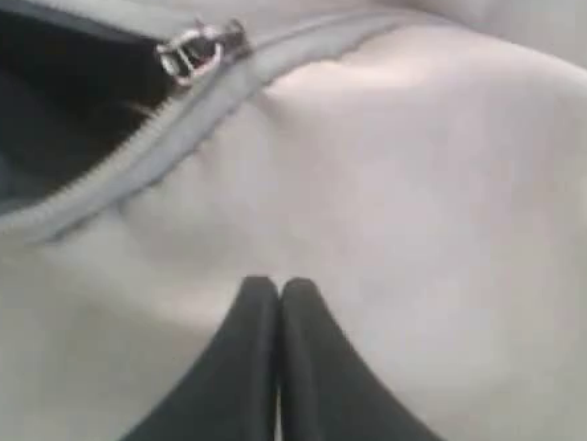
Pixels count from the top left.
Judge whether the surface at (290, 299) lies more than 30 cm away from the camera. no
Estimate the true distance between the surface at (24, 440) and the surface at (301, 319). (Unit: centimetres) 16.3
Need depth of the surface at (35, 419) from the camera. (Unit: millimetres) 227
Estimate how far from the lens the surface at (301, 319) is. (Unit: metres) 0.102
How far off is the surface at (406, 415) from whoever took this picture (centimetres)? 7.9
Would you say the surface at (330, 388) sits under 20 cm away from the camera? yes
